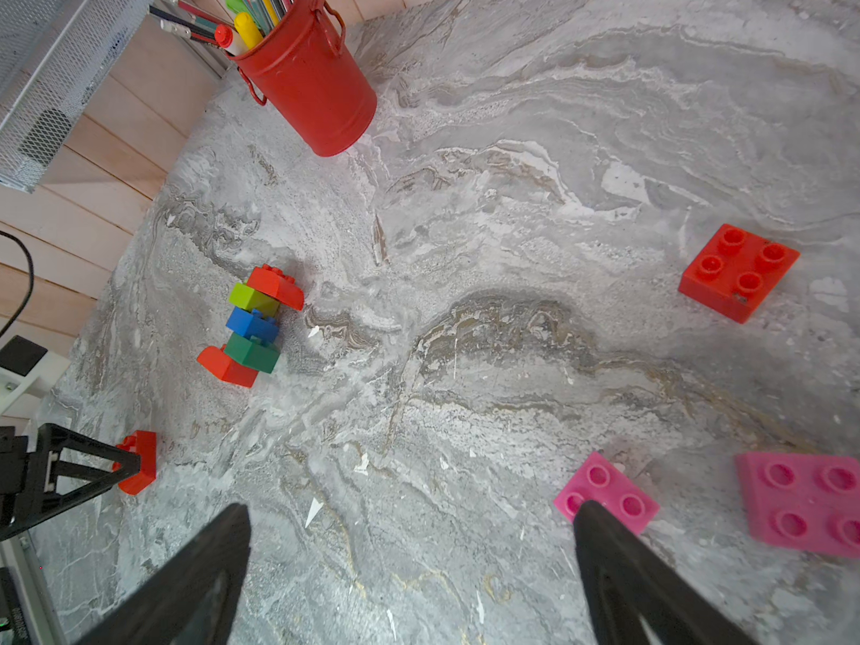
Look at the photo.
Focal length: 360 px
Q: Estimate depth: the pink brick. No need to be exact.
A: Roughly 5 inches.
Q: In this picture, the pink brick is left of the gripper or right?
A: Right.
